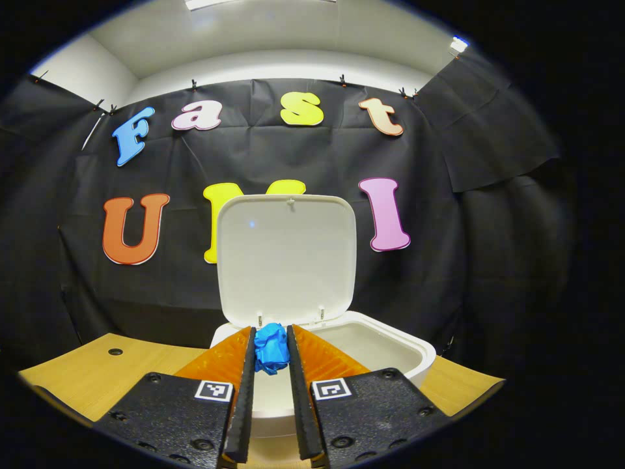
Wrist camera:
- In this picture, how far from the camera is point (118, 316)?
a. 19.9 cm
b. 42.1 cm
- b
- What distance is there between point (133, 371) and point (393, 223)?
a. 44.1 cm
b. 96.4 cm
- b
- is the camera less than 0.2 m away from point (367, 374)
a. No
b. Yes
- b
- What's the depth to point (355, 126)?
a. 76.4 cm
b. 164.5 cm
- a
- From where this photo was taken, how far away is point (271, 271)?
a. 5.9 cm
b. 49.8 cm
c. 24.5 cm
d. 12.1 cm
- c
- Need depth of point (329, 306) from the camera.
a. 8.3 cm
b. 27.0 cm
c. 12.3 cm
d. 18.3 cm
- b
